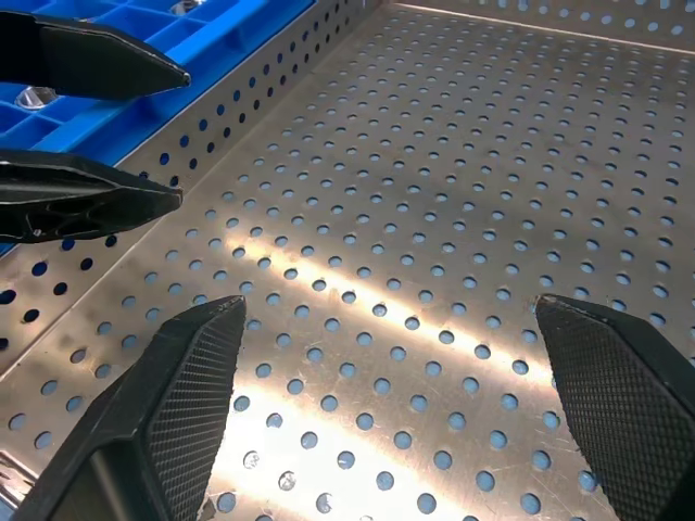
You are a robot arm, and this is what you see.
Estimate depth: pixel column 211, row 346. Don't use digits.
seventy-eight millimetres
How much distance separates the camera from pixel column 673, row 304? Don't use digits.
one hundred ninety-six millimetres
If I'm looking through this camera, how far away is pixel column 540, row 245? Don't use digits.
two hundred twenty millimetres
How much is the distance from pixel column 662, row 372 to pixel column 675, row 130? Don't use digits.
two hundred seventy-five millimetres
How far is pixel column 675, row 130 from me, looking through this camera? Don't use digits.
two hundred sixty-six millimetres
What's the as-the-crow-flies distance from pixel column 460, row 299 to pixel column 211, row 346? Don't use digits.
one hundred forty-nine millimetres
